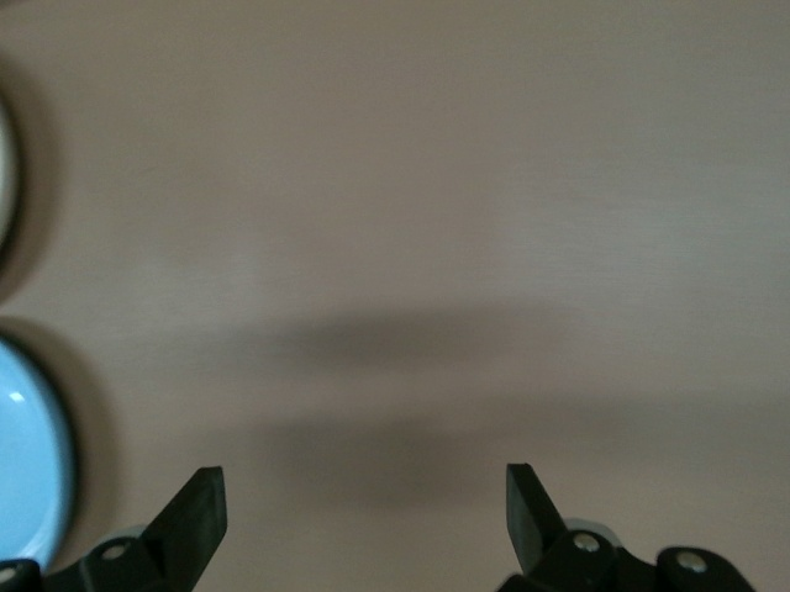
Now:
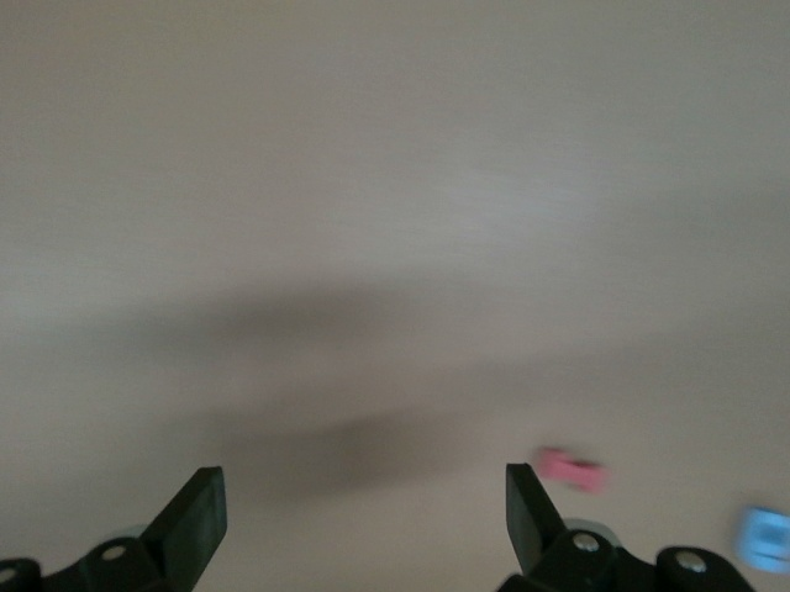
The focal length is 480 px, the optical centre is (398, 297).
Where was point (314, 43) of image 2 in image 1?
[650, 98]
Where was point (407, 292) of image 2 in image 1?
[739, 379]
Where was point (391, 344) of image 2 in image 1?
[712, 436]
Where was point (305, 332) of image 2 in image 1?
[607, 408]
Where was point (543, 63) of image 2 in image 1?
out of view
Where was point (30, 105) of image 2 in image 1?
[346, 153]
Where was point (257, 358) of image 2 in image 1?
[548, 429]
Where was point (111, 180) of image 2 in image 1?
[414, 229]
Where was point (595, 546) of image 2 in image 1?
on the gripper
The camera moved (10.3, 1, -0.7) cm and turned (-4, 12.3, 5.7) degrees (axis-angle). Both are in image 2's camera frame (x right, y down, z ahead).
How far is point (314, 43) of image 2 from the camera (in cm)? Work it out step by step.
In image 1: (650, 98)
Lens distortion: small
Corrected for the turn = (650, 98) rotated by (4, -12.3, -5.7) degrees = (515, 57)
Disparity in x = 515 - 314 = 201 px
Pixels from centre = 515 - 398 = 117 px
Depth = (focal length · move right - pixels from centre · move ahead) / disparity = (480 · 10.3 - 117 · (-0.7)) / 201 = (4944 - (-81.9)) / 201 = 5025.9 / 201 = 25.0 cm
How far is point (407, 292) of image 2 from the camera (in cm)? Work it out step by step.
In image 1: (739, 379)
Lens distortion: small
Corrected for the turn = (739, 379) rotated by (4, -12.3, -5.7) degrees = (605, 312)
Disparity in x = 605 - 407 = 198 px
Pixels from centre = 605 - 398 = 207 px
Depth = (focal length · move right - pixels from centre · move ahead) / disparity = (480 · 10.3 - 207 · (-0.7)) / 198 = (4944 - (-144.9)) / 198 = 5088.9 / 198 = 25.7 cm
